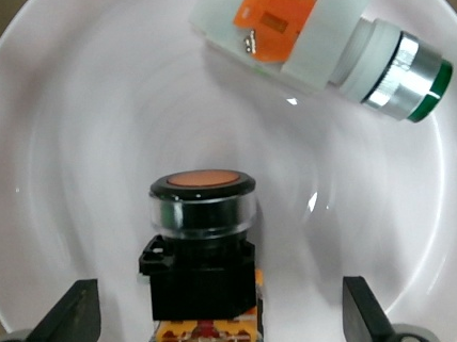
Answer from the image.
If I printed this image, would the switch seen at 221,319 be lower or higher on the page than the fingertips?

Lower

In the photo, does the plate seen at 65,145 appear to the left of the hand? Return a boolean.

True

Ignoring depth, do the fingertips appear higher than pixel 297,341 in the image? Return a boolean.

True

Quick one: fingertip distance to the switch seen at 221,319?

1.4 in

